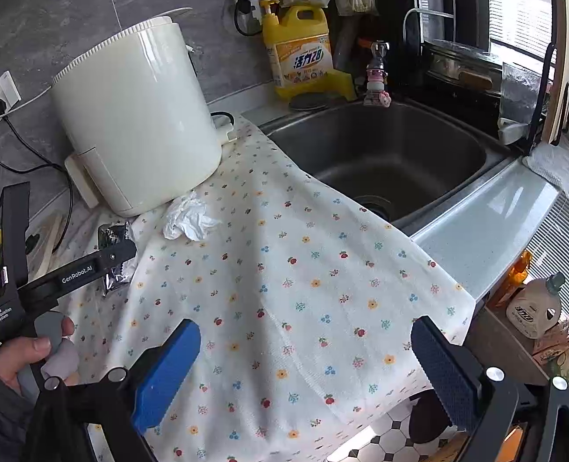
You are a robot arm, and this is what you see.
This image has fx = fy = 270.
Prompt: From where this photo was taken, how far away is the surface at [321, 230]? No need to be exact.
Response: 0.26 m.

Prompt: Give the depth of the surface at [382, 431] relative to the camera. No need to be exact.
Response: 0.77 m.

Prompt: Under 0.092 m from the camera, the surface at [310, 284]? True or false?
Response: False.

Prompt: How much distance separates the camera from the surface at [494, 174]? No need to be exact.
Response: 0.28 m.

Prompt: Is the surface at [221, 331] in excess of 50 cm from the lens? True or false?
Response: False.

